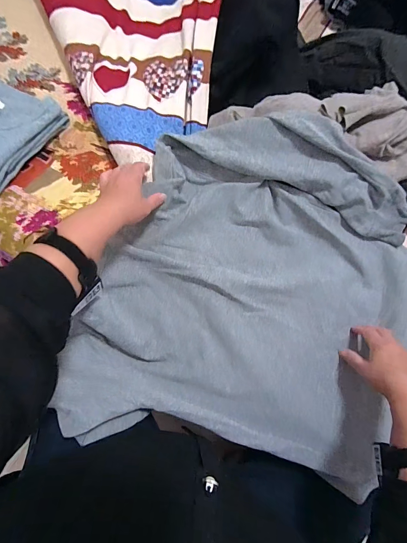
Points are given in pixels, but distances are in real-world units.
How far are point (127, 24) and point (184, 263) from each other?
22.14 inches

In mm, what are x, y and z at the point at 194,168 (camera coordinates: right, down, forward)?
(-18, -182, 538)

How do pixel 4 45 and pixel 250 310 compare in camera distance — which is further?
pixel 4 45

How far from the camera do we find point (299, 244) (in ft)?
1.714

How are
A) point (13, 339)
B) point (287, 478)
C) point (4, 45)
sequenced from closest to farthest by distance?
point (13, 339)
point (287, 478)
point (4, 45)

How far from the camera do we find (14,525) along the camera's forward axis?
0.305 metres

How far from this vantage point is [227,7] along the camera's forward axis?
23.08 inches

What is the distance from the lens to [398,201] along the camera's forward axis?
51.9 centimetres

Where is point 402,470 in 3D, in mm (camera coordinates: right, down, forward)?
(226, 227, 314)

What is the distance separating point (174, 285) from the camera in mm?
484

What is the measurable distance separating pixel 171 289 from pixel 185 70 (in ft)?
1.306

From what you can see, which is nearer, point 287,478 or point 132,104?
point 287,478

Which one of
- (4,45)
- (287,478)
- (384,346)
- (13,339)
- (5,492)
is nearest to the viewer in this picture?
(13,339)

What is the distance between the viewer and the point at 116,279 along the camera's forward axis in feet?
1.578

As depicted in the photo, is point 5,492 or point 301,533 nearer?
point 5,492

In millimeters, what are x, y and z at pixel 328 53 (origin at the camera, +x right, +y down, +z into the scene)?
(239, -417, 611)

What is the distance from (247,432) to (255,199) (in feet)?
1.289

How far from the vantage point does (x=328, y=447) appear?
1.423ft

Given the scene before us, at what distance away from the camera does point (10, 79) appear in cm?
64.7

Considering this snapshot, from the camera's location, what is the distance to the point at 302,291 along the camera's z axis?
0.492 m

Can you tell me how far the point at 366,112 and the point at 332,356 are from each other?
1.272 feet

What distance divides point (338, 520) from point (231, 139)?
63.5cm

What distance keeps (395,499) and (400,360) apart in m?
0.165
